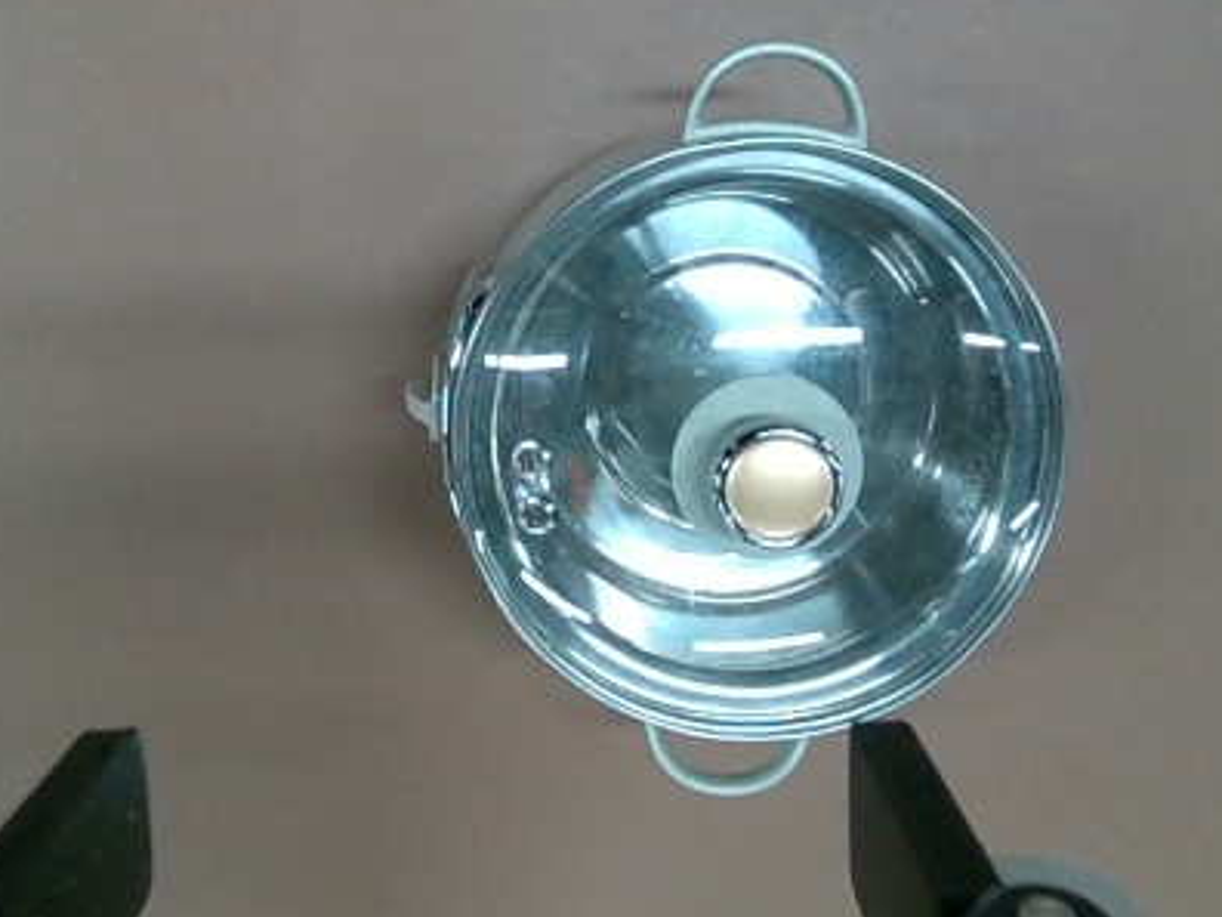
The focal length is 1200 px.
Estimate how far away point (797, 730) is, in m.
0.49
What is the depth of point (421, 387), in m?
0.60
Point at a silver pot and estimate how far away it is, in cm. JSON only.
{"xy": [739, 406], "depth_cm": 43.2}
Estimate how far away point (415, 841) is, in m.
0.64
